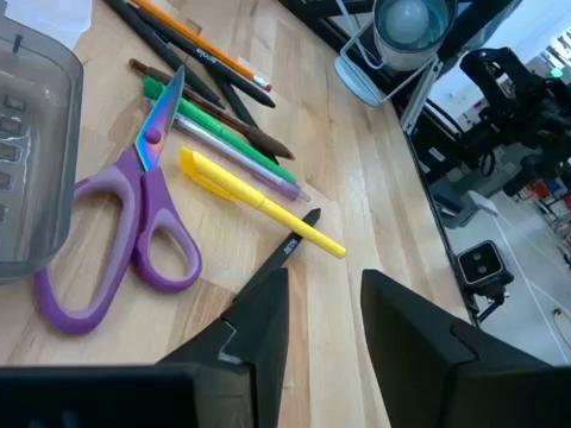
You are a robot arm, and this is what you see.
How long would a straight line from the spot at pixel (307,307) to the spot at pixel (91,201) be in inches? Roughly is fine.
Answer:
5
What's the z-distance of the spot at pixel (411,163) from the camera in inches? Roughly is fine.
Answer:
17
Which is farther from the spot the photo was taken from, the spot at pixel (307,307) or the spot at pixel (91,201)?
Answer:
spot at pixel (307,307)
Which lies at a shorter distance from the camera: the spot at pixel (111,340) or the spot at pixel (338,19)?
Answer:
spot at pixel (111,340)
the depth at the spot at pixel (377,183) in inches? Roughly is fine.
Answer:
14
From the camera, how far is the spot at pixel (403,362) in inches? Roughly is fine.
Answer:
3
